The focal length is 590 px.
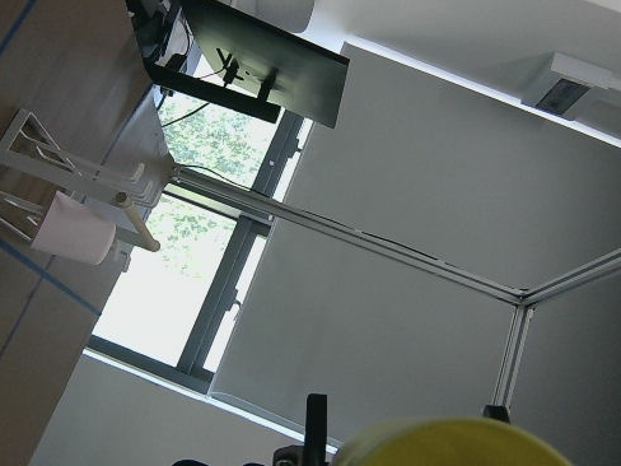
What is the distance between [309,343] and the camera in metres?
2.59

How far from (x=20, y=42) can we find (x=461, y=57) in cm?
232.0

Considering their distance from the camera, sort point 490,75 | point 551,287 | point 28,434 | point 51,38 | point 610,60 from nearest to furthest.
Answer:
1. point 51,38
2. point 28,434
3. point 551,287
4. point 610,60
5. point 490,75

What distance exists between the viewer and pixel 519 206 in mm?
2745

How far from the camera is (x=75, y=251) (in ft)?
2.30

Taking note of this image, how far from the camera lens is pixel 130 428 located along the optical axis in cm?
229.4

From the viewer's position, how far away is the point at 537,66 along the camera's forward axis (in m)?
2.56

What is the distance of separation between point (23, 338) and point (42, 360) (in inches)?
5.46

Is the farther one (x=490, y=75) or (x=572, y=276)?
(x=490, y=75)

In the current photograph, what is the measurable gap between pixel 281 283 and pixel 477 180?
1.01 meters

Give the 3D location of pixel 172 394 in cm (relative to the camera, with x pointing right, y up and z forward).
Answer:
(-54.7, -63.8, 233.7)

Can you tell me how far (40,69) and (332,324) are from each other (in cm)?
203.0

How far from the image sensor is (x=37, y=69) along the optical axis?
0.71 metres

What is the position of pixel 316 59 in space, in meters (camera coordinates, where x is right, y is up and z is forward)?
(0.010, 0.298, 1.010)

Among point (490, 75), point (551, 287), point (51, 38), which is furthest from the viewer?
point (490, 75)

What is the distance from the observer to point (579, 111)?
2.62 m

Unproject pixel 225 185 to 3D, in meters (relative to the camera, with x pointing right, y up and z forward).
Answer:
(-0.204, 0.115, 1.414)

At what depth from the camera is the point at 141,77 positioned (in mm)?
1046

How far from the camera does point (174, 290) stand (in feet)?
9.11

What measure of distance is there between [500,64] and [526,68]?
0.11 meters

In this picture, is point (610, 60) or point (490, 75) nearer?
point (610, 60)

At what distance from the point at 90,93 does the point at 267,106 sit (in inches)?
17.16
